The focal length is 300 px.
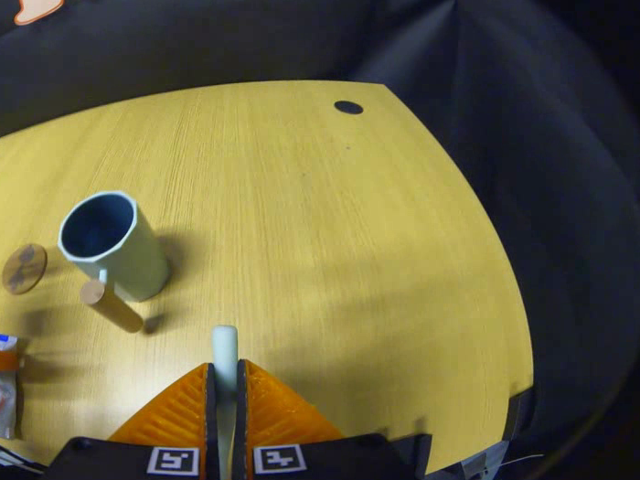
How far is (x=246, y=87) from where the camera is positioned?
21.76 inches

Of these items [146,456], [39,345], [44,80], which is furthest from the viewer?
[44,80]

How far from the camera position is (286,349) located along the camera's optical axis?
0.818ft

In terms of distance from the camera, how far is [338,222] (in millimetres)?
345

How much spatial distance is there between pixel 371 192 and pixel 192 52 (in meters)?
0.497

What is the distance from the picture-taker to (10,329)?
0.182 m

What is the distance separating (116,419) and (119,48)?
73.0 centimetres

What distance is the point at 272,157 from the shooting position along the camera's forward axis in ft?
1.321

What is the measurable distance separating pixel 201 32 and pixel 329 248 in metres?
0.551

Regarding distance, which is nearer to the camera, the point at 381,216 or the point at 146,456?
the point at 146,456

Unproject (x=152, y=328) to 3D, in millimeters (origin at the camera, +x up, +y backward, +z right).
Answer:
(-100, -236, -156)

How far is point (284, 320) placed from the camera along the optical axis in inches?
10.48

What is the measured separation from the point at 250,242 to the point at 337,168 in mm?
181

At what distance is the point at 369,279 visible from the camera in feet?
1.003

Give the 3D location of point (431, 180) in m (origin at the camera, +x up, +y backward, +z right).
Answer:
(0.099, -0.420, 0.176)

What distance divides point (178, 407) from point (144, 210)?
31.5 cm

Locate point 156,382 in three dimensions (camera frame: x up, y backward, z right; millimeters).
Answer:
(-151, -206, -137)

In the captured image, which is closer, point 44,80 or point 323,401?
point 323,401

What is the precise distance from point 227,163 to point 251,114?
0.522 ft

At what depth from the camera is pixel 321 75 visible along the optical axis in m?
0.596

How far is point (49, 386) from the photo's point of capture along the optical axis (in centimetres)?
16.5

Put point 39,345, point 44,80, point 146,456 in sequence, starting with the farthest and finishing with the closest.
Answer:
point 44,80 > point 39,345 > point 146,456

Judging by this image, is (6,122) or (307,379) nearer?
(307,379)
